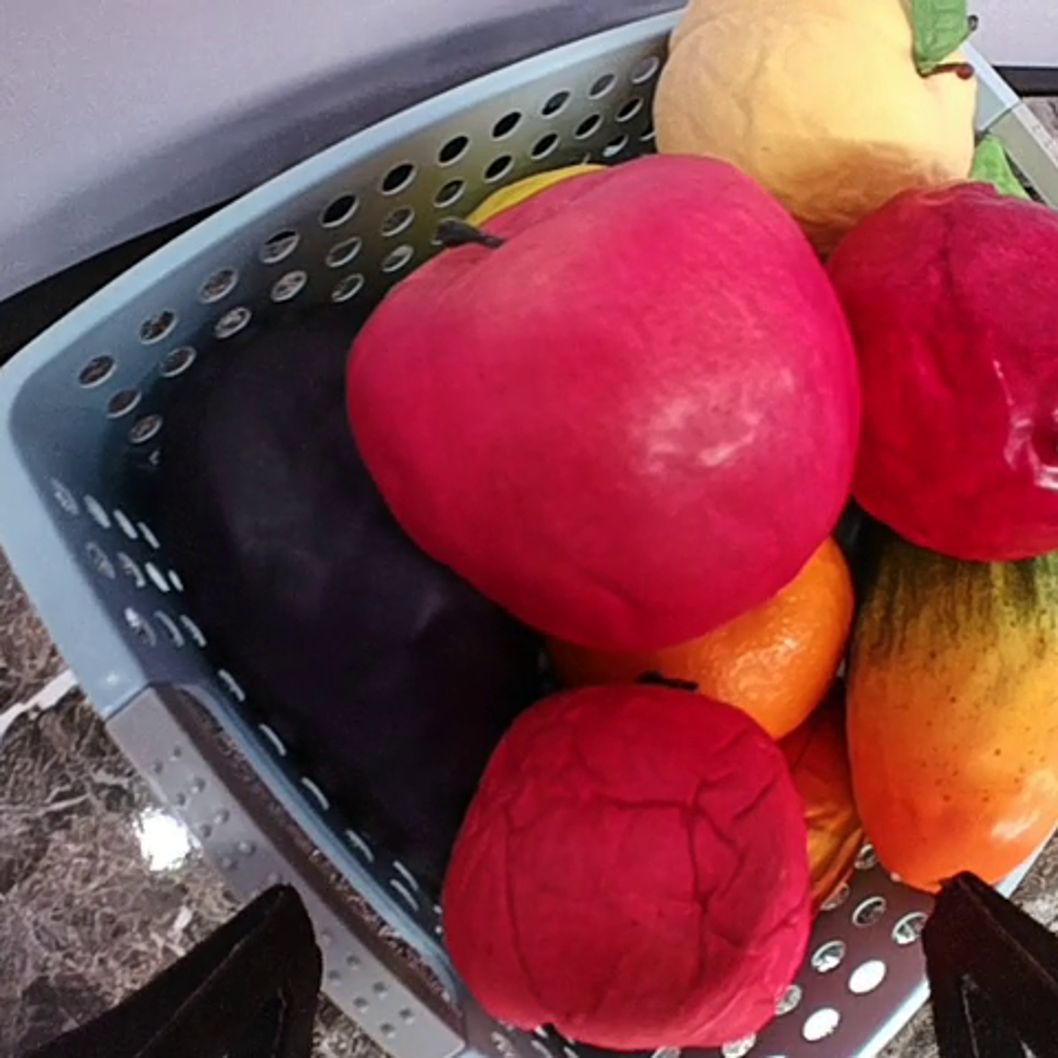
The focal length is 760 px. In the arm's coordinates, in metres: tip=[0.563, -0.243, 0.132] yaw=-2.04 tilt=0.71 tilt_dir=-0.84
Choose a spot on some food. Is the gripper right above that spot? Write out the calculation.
Food: pixel (622, 898)
Spot straight below the gripper: (618, 928)
Gap right in the picture: about 0.000 m
Gap up in the picture: about 0.004 m
Picture right, in the arm's axes = (cos(yaw), sin(yaw)) = (cos(-2.04), sin(-2.04)) = (-0.452, -0.892)
Picture up, in the arm's axes = (-sin(yaw), cos(yaw)) = (0.892, -0.452)
Move = gap right * picture right + gap up * picture up = 0.000 * (-0.452, -0.892) + 0.004 * (0.892, -0.452) = (0.004, -0.002) m
Goal = tip + move = (0.563, -0.243) + (0.004, -0.002) = (0.567, -0.245) m
Length of the move = sqrt(0.004^2 + (-0.002)^2) = 0.004 m
Lined up (within 0.02 m)? 0.004 < 0.02, so yes
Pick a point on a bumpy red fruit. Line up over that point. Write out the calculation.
Bumpy red fruit: pixel (605, 402)
Spot straight below the gripper: (618, 928)
Gap right in the picture: about -0.009 m
Gap up in the picture: about 0.064 m
Picture right, in the arm's axes = (cos(yaw), sin(yaw)) = (cos(-2.04), sin(-2.04)) = (-0.452, -0.892)
Picture up, in the arm's axes = (-sin(yaw), cos(yaw)) = (0.892, -0.452)
Move = gap right * picture right + gap up * picture up = -0.009 * (-0.452, -0.892) + 0.064 * (0.892, -0.452) = (0.061, -0.021) m
Goal = tip + move = (0.563, -0.243) + (0.061, -0.021) = (0.624, -0.264) m
Length of the move = sqrt(0.061^2 + (-0.021)^2) = 0.065 m
Lined up before the move (within 0.02 m)? 0.065 >= 0.02, so no
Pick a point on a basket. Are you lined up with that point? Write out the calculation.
Basket: pixel (65, 452)
Spot straight below the gripper: (618, 928)
Gap right in the picture: about -0.101 m
Gap up in the picture: about 0.077 m
Picture right, in the arm's axes = (cos(yaw), sin(yaw)) = (cos(-2.04), sin(-2.04)) = (-0.452, -0.892)
Picture up, in the arm's axes = (-sin(yaw), cos(yaw)) = (0.892, -0.452)
Move = gap right * picture right + gap up * picture up = -0.101 * (-0.452, -0.892) + 0.077 * (0.892, -0.452) = (0.114, 0.055) m
Goal = tip + move = (0.563, -0.243) + (0.114, 0.055) = (0.677, -0.188) m
Length of the move = sqrt(0.114^2 + 0.055^2) = 0.127 m
Lined up (within 0.02 m)? 0.127 >= 0.02, so no
